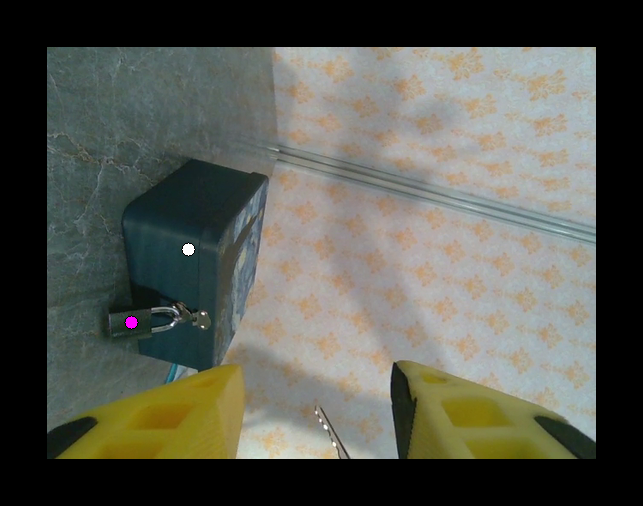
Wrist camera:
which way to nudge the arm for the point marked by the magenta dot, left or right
Left.
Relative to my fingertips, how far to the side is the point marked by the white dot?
Left 0.095 m.
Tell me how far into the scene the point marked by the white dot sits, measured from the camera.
0.241 m.
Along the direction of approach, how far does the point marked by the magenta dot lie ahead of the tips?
0.135 m.
